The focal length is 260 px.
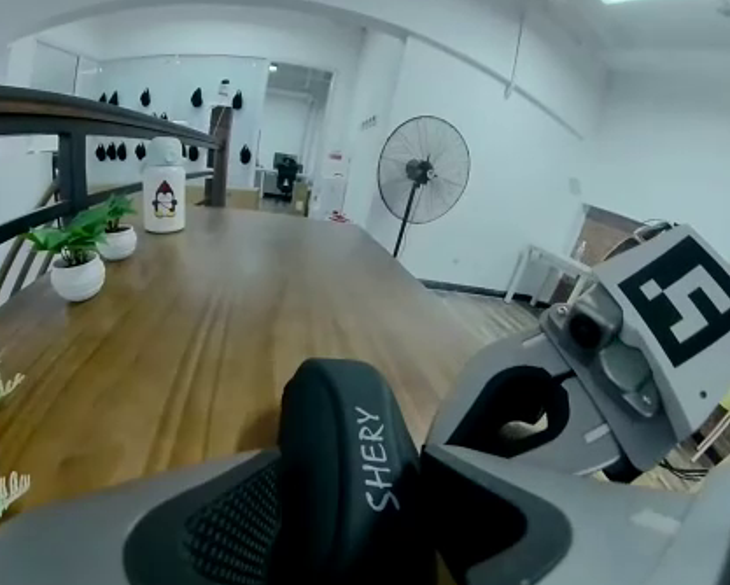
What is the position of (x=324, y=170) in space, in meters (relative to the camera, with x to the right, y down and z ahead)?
(-0.450, -1.415, 2.935)

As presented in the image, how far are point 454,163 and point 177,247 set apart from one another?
1.95 metres

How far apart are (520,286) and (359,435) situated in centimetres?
340.7

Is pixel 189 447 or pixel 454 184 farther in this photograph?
pixel 454 184

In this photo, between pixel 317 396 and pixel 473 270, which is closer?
pixel 317 396

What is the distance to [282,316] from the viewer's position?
0.27 meters

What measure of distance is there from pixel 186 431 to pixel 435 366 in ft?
0.71

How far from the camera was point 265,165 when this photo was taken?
4.38 metres

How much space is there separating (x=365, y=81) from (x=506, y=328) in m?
2.90

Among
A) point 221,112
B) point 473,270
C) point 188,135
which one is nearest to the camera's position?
point 188,135

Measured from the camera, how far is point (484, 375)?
14.0 centimetres

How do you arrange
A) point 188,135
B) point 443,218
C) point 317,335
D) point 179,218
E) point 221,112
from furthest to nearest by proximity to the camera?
1. point 443,218
2. point 221,112
3. point 188,135
4. point 179,218
5. point 317,335

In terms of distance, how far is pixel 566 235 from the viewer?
2858 millimetres

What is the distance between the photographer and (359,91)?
2.64 metres

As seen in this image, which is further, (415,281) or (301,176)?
(301,176)

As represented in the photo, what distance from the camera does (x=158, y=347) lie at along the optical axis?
0.18m

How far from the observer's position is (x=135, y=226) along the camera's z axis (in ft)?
1.43

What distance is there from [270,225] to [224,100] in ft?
11.21

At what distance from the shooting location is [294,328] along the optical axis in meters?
0.25

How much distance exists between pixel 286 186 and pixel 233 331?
501.9 centimetres

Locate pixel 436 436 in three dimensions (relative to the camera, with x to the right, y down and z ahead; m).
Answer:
(0.040, 0.077, 0.128)

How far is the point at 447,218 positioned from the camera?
2.40m

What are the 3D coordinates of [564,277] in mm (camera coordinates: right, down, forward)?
(2458, -237, 2874)
